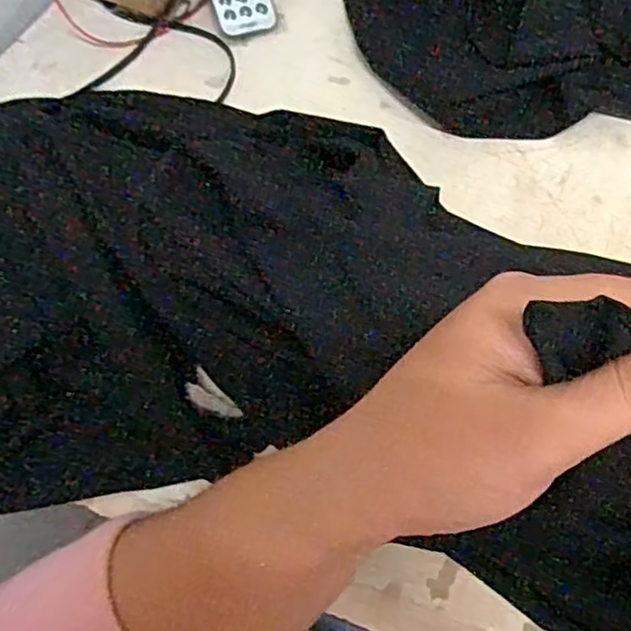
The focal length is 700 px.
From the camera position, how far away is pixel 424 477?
0.595ft

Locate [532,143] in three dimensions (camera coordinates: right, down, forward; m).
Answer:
(0.146, -0.112, 0.440)

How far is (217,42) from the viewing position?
0.505 m

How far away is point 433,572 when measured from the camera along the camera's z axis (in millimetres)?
337

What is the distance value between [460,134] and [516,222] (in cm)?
7.9

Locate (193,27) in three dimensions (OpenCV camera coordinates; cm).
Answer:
(-7.4, -19.7, 51.4)

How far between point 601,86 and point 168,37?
294 mm

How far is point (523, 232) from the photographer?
40.9 centimetres

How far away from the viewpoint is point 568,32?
44.4cm

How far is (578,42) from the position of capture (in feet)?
1.452

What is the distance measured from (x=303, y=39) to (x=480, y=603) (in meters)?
0.384

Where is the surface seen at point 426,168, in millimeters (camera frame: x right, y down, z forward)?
(75, -92, 438)

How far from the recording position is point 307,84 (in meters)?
0.483

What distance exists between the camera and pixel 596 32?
441 millimetres

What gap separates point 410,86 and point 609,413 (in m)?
0.352

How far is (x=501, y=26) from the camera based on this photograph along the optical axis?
452 millimetres
